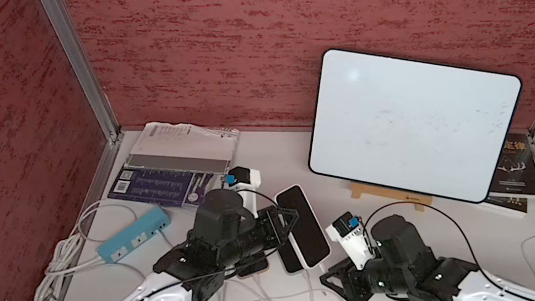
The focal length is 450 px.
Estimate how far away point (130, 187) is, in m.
1.077
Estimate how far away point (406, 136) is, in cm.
99.0
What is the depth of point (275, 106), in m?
1.210
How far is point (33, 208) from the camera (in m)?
0.932
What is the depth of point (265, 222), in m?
0.725
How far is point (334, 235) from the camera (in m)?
0.759
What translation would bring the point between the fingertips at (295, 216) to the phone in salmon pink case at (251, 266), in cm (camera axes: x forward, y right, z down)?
13.8, -9.7, 12.2
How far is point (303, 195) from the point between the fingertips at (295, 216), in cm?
4.6
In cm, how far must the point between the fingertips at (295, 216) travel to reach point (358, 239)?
13.4
